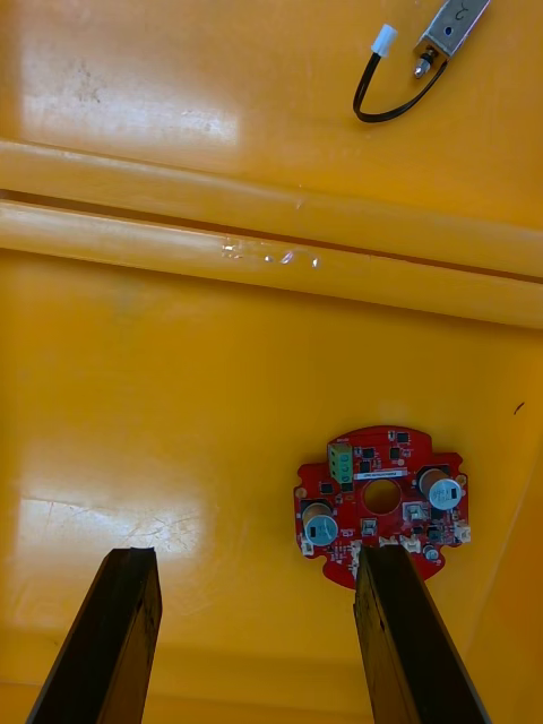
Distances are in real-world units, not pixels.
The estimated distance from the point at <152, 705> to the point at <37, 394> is 21.1cm.
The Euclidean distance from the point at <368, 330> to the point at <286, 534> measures 12.1cm.
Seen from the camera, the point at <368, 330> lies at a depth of 21.6cm.
